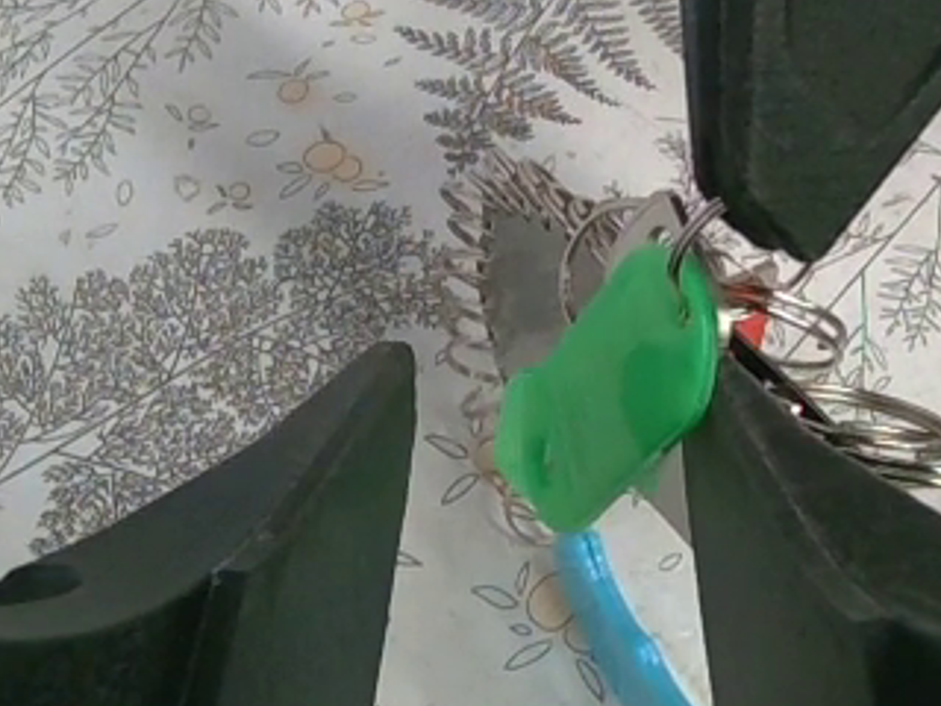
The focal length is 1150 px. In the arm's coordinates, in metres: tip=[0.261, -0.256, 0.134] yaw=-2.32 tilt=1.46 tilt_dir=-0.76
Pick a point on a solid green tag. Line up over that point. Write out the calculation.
Solid green tag: at (586, 422)
Spot straight below the gripper: (542, 366)
Offset right in the image ≈ 0.006 m
Offset up in the image ≈ -0.009 m
Image right, in the arm's axes = (cos(yaw), sin(yaw)) = (cos(-2.32), sin(-2.32)) = (-0.681, -0.732)
Image up, in the arm's axes = (-sin(yaw), cos(yaw)) = (0.732, -0.681)
Move = offset right × image right + offset up × image up = 0.006 × (-0.681, -0.732) + (-0.009) × (0.732, -0.681) = (-0.011, 0.002) m
Goal = tip + move = (0.261, -0.256) + (-0.011, 0.002) = (0.250, -0.254) m
Length of the move = √((-0.011)² + 0.002²) = 0.011 m
Lined up already (within 0.02 m)? 0.011 < 0.02, so yes
